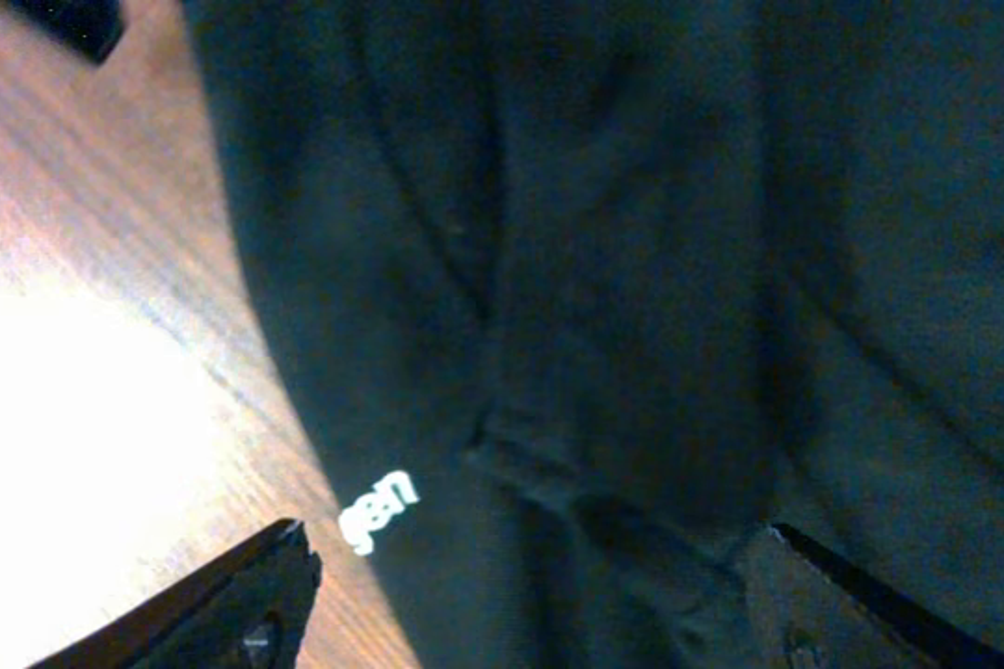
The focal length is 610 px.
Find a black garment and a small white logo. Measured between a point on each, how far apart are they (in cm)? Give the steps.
Black garment: at (686, 253), depth ~ 15.5 cm
Small white logo: at (380, 504), depth ~ 15.2 cm
Difference across the image ~ 10.1 cm
Depth difference = 15.5 - 15.2 = 0.3 cm
Total distance = sqrt(difference across the image**2 + depth difference**2) = sqrt(10.1**2 + 0.3**2) = 10.1 cm
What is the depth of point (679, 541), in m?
0.146
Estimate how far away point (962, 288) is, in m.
0.158
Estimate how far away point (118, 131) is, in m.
0.188
